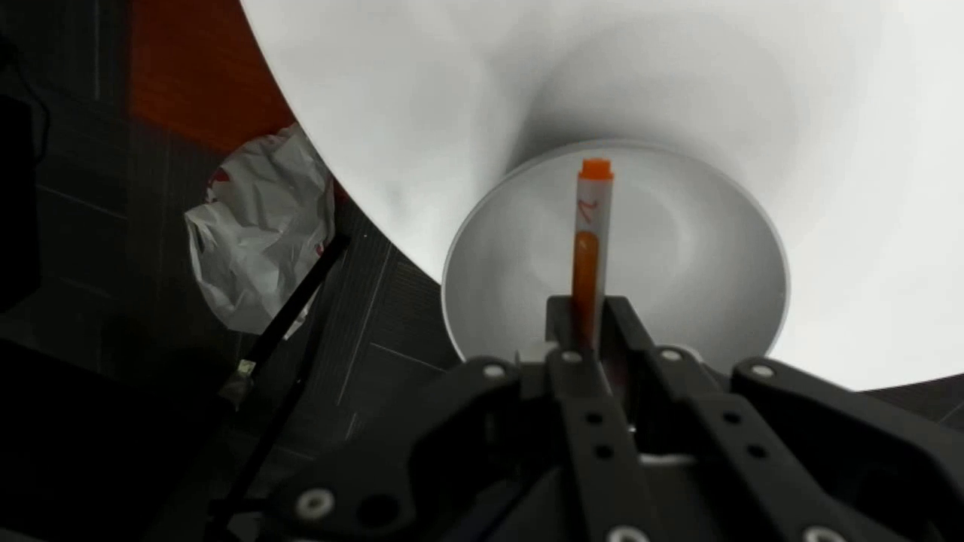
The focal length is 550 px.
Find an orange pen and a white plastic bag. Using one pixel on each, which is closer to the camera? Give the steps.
Orange pen: pixel (593, 189), depth ~ 15.7 cm
White plastic bag: pixel (262, 223), depth ~ 97.1 cm
Compare the depths: 15.7 < 97.1
Closer: orange pen
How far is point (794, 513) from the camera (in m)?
0.073
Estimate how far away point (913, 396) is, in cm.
124.3
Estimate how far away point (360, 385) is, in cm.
151.5
